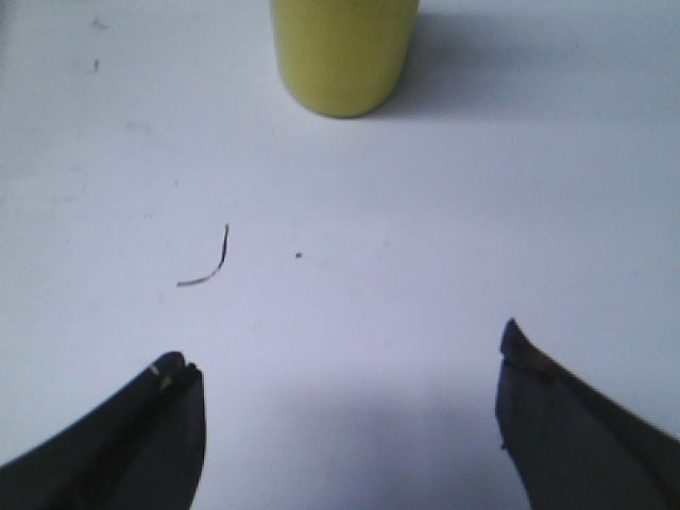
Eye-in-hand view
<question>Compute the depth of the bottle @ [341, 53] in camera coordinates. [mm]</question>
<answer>213 mm</answer>
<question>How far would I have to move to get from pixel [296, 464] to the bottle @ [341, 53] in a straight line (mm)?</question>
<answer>171 mm</answer>
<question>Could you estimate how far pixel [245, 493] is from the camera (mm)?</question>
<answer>217 mm</answer>
